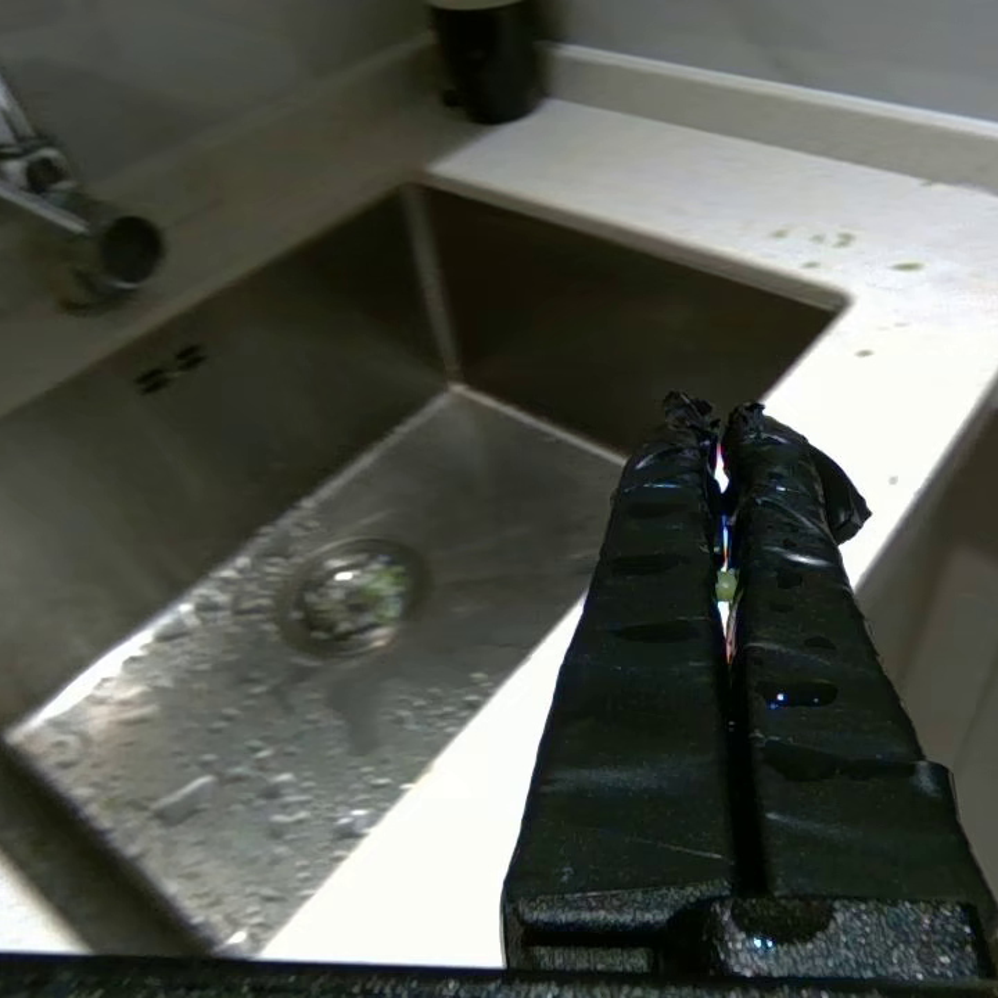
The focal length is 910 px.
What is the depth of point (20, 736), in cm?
62.5
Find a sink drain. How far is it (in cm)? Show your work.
Pixel: (359, 580)
Opposite edges: (284, 598), (419, 598)
Size in pixels = 419 - 284 = 135 px
Real size ≈ 10.6 cm
Depth = focal length * real size / size in pixels = 910 * 10.6 / 135 = 71.5 cm
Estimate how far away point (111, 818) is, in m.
0.584
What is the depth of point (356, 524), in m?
0.755
